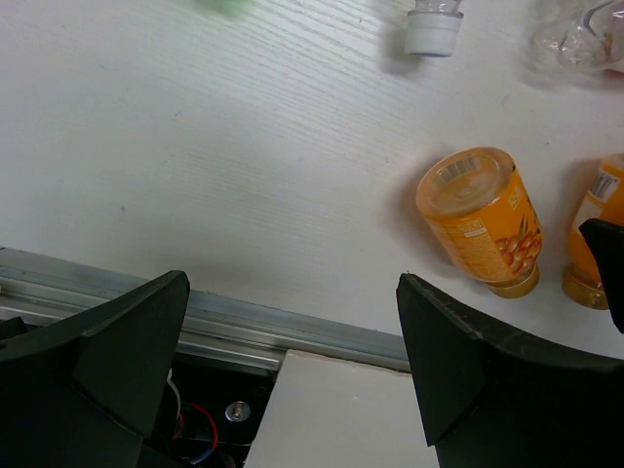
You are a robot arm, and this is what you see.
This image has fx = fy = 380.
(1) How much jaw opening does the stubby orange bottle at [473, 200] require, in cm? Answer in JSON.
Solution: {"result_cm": 5.7}
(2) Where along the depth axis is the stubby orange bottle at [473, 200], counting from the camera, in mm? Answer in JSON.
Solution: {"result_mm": 229}
